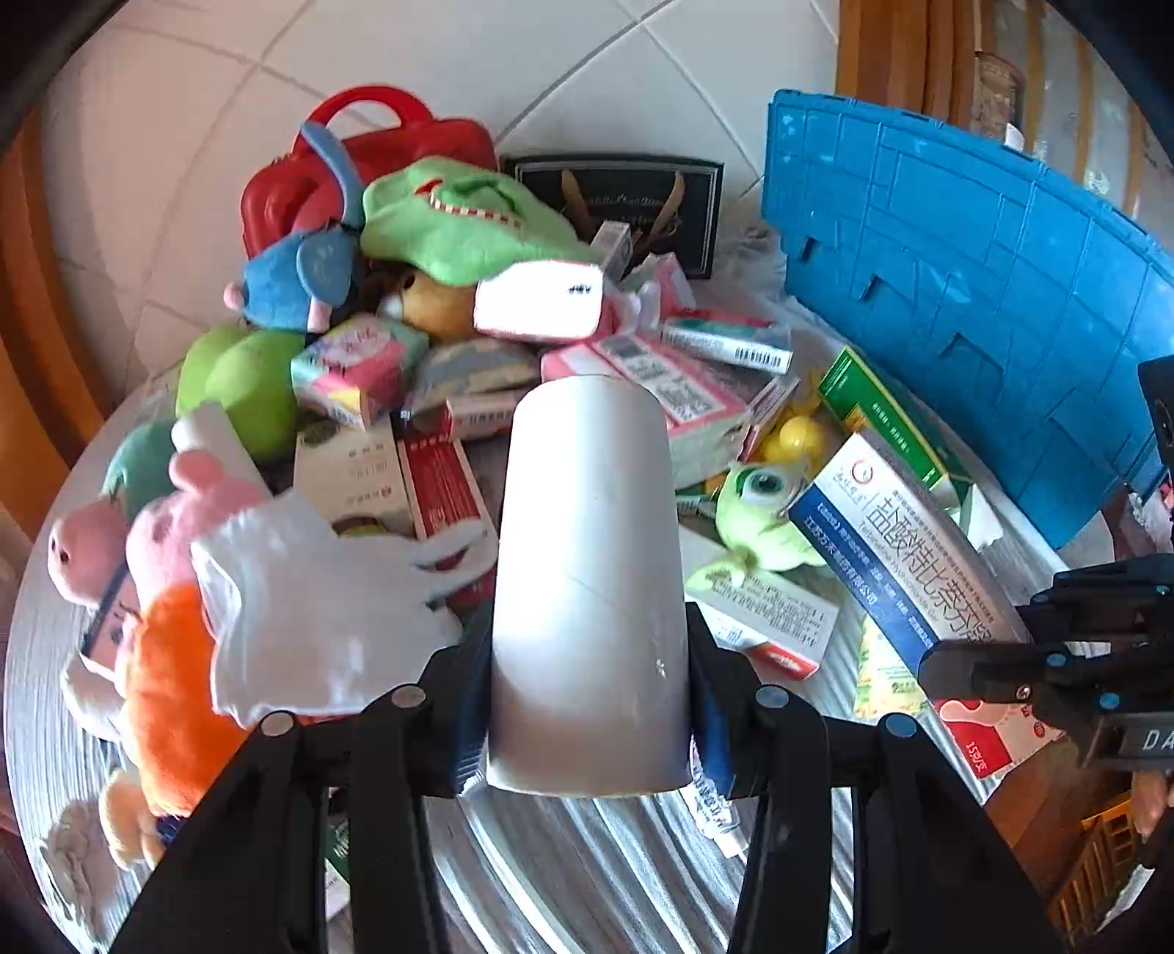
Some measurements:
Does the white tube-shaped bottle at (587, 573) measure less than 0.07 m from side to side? Yes
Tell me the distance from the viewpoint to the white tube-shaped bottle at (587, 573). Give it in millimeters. 85 mm
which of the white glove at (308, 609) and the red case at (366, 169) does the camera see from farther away The red case
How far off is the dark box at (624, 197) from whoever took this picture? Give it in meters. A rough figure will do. 0.46 m
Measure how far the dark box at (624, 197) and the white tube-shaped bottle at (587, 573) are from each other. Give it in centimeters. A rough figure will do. 53 cm
